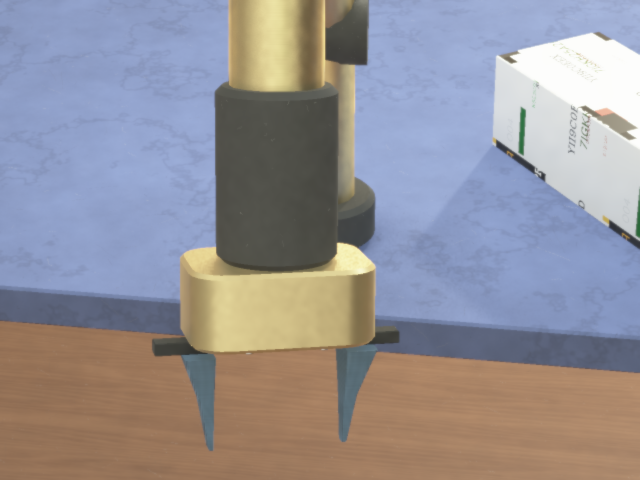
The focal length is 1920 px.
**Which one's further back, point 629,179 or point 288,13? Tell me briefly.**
That would be point 629,179.

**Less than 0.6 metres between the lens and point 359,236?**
No

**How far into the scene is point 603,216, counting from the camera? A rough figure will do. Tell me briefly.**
Point 603,216 sits about 1.4 metres away.

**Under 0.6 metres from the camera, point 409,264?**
No

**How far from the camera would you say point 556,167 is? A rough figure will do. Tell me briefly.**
1.5 metres from the camera.

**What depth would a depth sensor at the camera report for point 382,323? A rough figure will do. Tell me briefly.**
It's roughly 1.3 metres from the lens.

